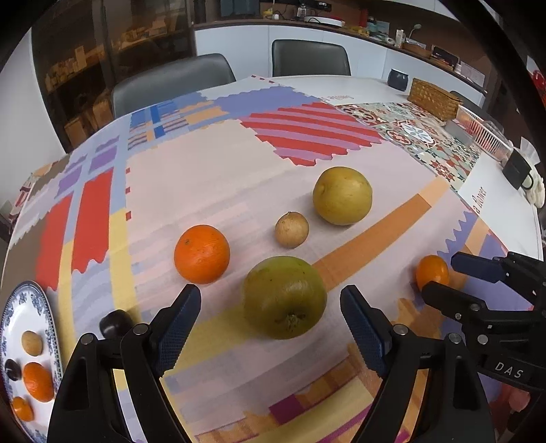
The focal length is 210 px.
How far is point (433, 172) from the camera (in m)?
0.233
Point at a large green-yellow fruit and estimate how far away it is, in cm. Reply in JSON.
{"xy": [285, 295], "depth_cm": 9.7}
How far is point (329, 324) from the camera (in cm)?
12.9
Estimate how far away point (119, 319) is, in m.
0.106
